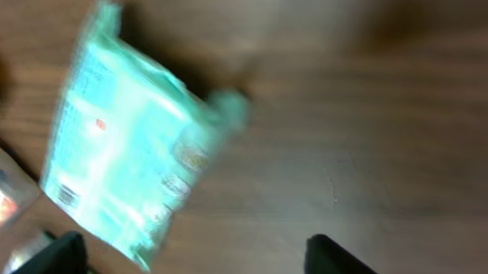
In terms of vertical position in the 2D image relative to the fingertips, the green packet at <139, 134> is further up.
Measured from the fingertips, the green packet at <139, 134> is 6cm away.
